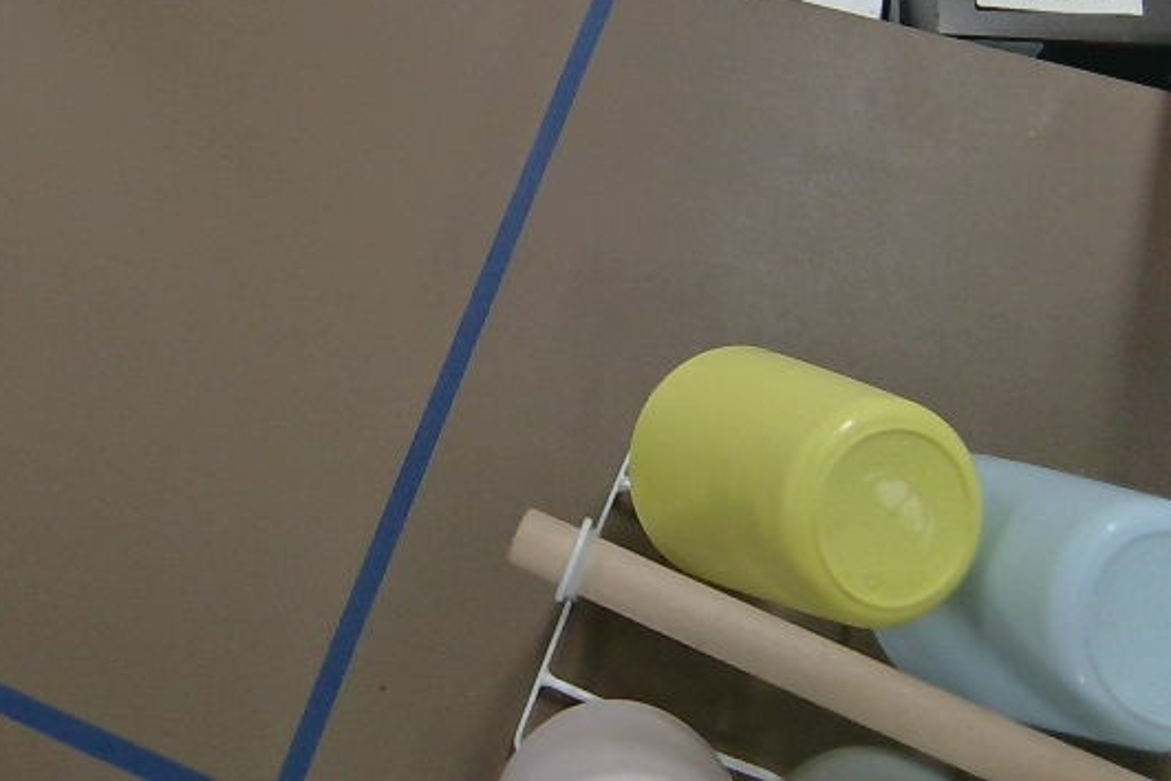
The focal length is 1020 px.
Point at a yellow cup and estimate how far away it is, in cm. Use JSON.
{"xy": [803, 484], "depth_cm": 24.4}
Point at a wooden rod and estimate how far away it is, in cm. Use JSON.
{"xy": [781, 660], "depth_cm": 22.2}
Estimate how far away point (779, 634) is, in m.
0.225
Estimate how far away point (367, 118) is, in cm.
47.5
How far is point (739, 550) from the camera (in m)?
0.262
